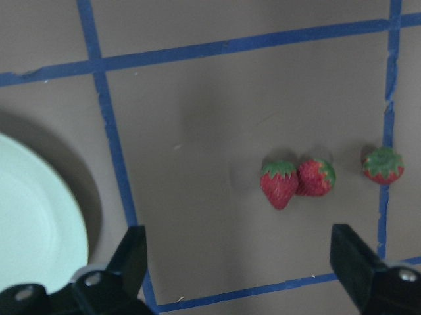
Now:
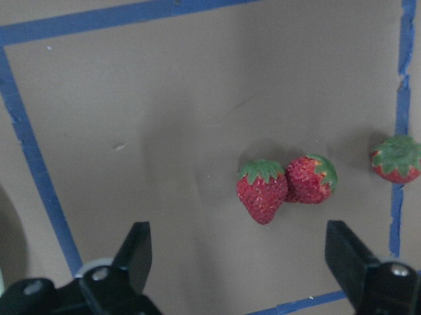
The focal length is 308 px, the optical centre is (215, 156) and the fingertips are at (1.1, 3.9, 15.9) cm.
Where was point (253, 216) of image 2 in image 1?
[272, 203]
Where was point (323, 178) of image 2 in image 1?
[325, 176]
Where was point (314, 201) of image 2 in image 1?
[317, 194]
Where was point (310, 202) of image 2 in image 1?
[314, 195]
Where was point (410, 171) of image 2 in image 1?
[390, 175]
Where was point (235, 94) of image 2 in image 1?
[262, 111]
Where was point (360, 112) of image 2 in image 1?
[356, 128]
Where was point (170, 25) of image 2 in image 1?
[220, 60]
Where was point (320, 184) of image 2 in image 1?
[322, 181]
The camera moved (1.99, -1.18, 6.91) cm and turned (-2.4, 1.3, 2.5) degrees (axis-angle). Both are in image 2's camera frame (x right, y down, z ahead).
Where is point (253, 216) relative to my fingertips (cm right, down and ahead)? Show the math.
Same point in image 1: (272, 203)
Lens distortion: small
With the camera's turn undone = (272, 203) rotated by (2.4, -1.3, -2.5) degrees = (266, 187)
Disparity in y = 187 - 216 = -29 px
Pixels from centre = 187 - 156 = 31 px
Depth = (focal length * move down - pixels from centre * move ahead) / disparity = (308 * (-1.18) - 31 * 6.91) / (-29) = (-363.44 - 214.21) / (-29) = -577.65 / (-29) = 19.9 cm
Right of the camera = (x - centre x) * depth / focal length = (253 - 215) * 19.9 / 308 = 2.5 cm
Down from the camera = (y - centre y) * depth / focal length = (216 - 156) * 19.9 / 308 = 3.9 cm
From the fingertips = (right, down, depth) - fingertips = (2.5, 3.9, 19.9) - (1.1, 3.9, 15.9) = (1.4, 0.0, 4.0) cm
Would the fingertips close on that exact spot? no
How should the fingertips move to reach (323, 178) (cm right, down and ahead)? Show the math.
Same point in image 1: (325, 176)
Lens distortion: small
With the camera's turn undone = (325, 176) rotated by (2.4, -1.3, -2.5) degrees = (318, 158)
Disparity in y = 158 - 178 = -20 px
Pixels from centre = 158 - 156 = 2 px
Depth = (focal length * move down - pixels from centre * move ahead) / disparity = (308 * (-1.18) - 2 * 6.91) / (-20) = (-363.44 - 13.82) / (-20) = -377.26 / (-20) = 18.9 cm
Right of the camera = (x - centre x) * depth / focal length = (323 - 215) * 18.9 / 308 = 6.6 cm
Down from the camera = (y - centre y) * depth / focal length = (178 - 156) * 18.9 / 308 = 1.3 cm
From the fingertips = (right, down, depth) - fingertips = (6.6, 1.3, 18.9) - (1.1, 3.9, 15.9) = (5.5, -2.6, 3.0) cm
Would the fingertips close on that exact spot? no
